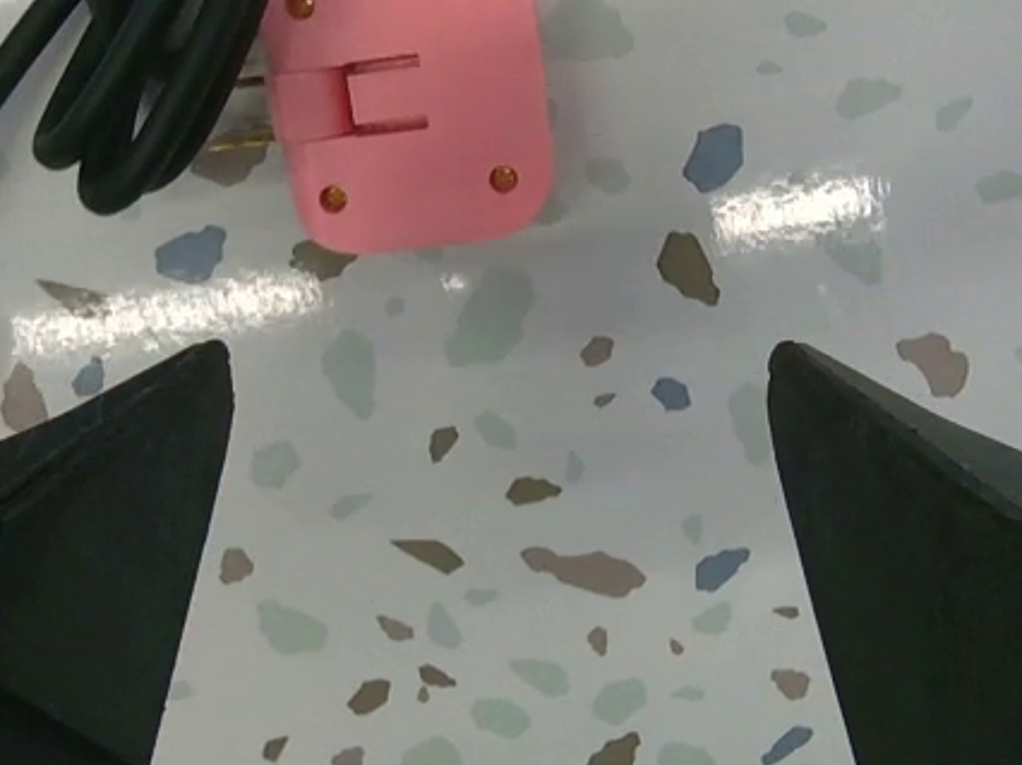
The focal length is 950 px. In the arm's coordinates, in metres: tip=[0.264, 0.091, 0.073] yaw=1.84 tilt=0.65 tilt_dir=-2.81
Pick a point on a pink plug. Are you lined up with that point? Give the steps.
Pink plug: at (409, 116)
Going straight down, the gripper lands at: (515, 264)
Gap right in the image ≈ -0.021 m
Gap up in the image ≈ 0.035 m
Image right, in the arm's axes = (cos(yaw), sin(yaw)) = (cos(1.84), sin(1.84)) = (-0.266, 0.964)
Image up, in the arm's axes = (-sin(yaw), cos(yaw)) = (-0.964, -0.266)
Move = gap right × image right + gap up × image up = -0.021 × (-0.266, 0.964) + 0.035 × (-0.964, -0.266) = (-0.028, -0.030) m
Target = tip + move = (0.264, 0.091) + (-0.028, -0.030) = (0.236, 0.061) m
Length of the move = √((-0.028)² + (-0.030)²) = 0.041 m
Lined up (within 0.02 m)? 0.041 ≥ 0.02, so no
